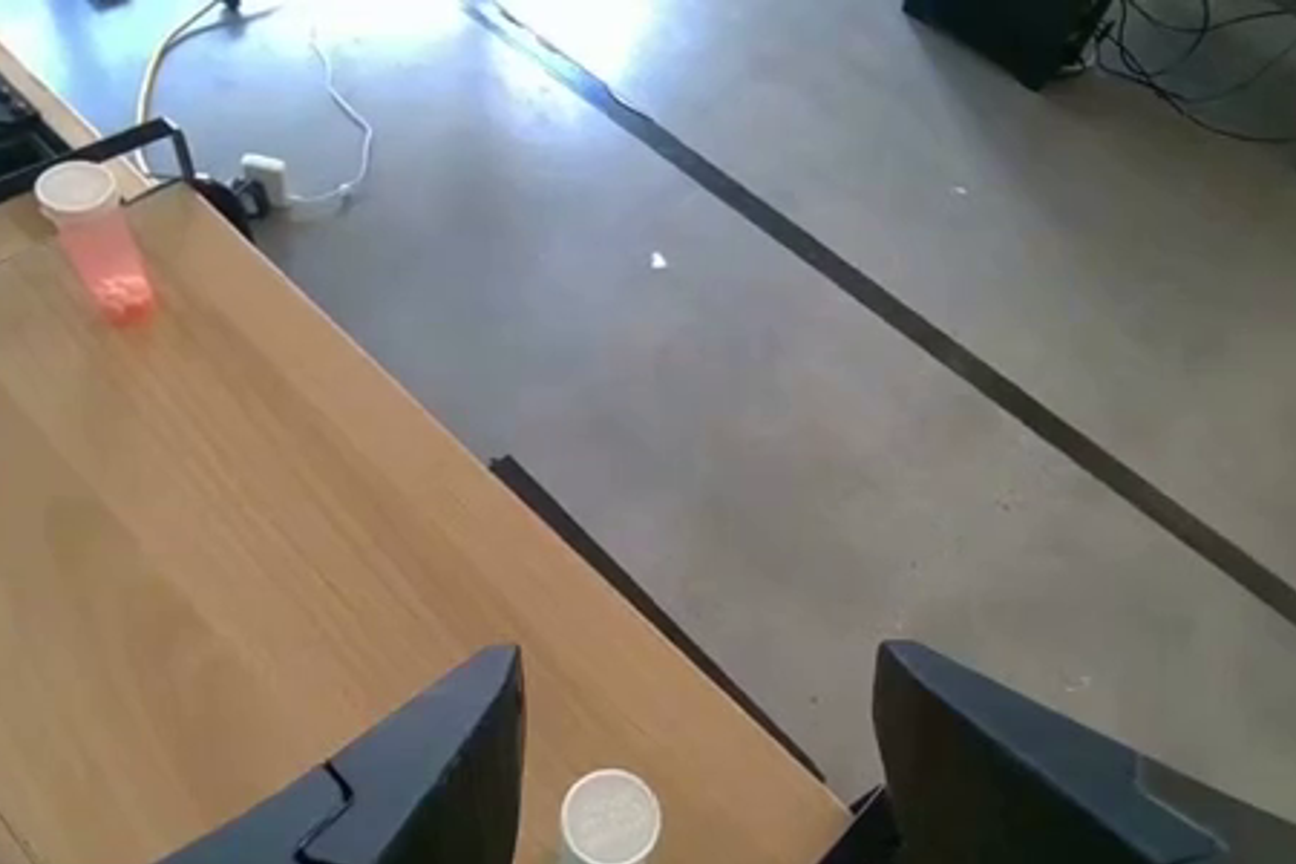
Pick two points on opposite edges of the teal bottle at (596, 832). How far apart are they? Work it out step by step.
Real size ≈ 2.6 cm
Edge pixels: (559, 831), (656, 836)
Apparent size = √((656 − 559)² + (836 − 831)²) = 97 px
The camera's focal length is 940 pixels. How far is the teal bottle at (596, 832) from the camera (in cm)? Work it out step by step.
Depth = focal length × real size ÷ apparent size = 940 × 2.6 ÷ 97 = 25.2 cm
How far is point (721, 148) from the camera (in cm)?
207.5
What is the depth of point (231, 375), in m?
0.373
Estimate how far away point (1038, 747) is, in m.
0.078
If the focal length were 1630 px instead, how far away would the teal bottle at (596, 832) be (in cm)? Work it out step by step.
Depth = focal length × real size ÷ apparent size = 1630 × 2.6 ÷ 97 = 43.7 cm
